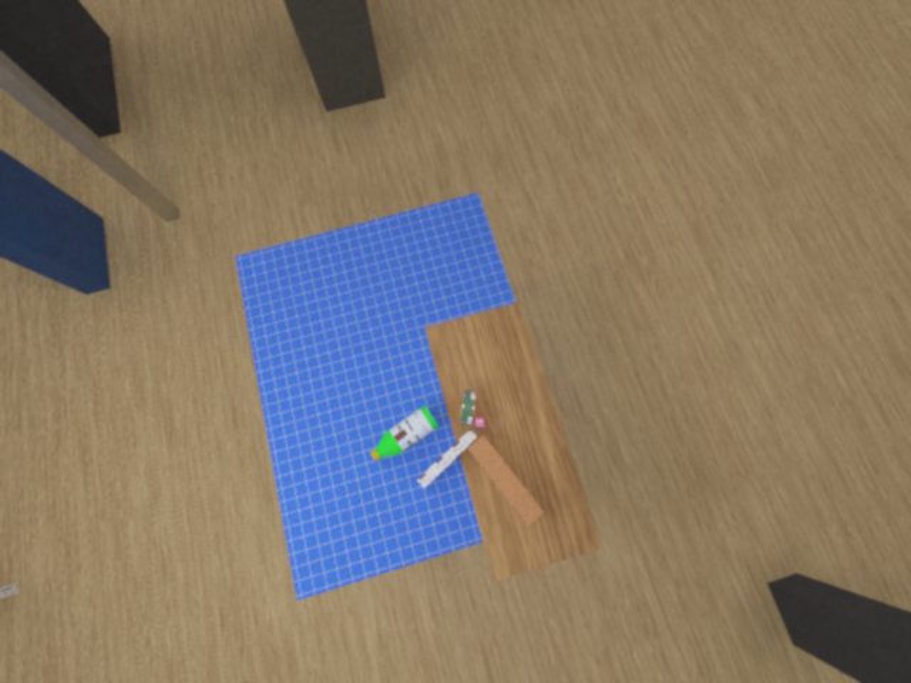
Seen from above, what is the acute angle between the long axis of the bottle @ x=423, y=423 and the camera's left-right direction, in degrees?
Roughly 35°.

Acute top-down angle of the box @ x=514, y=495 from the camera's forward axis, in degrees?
Roughly 37°.

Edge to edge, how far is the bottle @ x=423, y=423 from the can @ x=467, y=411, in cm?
Roughly 5.2 cm.

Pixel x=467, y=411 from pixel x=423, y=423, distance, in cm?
Roughly 11.1 cm.

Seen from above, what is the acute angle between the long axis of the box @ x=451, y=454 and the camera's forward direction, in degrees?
Roughly 48°.

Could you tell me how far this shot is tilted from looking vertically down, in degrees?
Roughly 15°.

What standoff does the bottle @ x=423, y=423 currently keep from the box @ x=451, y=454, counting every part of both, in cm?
Roughly 5.9 cm.

